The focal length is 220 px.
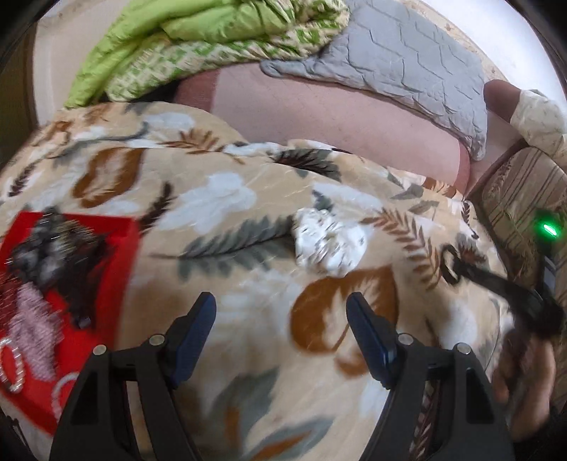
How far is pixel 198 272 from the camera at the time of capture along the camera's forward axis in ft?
0.68

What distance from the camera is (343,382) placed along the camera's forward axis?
163mm

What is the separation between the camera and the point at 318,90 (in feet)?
1.14

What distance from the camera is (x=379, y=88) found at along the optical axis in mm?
342

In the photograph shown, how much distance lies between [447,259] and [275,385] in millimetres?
333

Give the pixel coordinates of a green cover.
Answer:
[177,35]

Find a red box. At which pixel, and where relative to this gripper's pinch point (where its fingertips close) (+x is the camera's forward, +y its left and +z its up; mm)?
[117, 255], offset (26, 149, 19)

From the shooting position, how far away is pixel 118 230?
194 mm

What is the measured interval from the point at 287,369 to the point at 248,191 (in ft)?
0.73

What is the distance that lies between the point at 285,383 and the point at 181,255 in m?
0.16

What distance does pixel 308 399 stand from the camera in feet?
0.48

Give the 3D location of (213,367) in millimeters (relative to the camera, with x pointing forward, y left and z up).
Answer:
(152, 57, -107)

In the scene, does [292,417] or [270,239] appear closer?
[292,417]

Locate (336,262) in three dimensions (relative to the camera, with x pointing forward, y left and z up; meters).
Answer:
(0.213, -0.054, -0.025)

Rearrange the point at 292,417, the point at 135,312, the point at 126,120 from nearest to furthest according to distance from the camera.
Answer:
the point at 292,417
the point at 135,312
the point at 126,120

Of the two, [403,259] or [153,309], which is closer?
[153,309]

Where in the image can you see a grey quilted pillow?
(408, 64)

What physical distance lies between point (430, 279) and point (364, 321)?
258 millimetres

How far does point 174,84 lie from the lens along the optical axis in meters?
0.34

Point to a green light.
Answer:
(549, 231)

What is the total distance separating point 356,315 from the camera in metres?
0.10
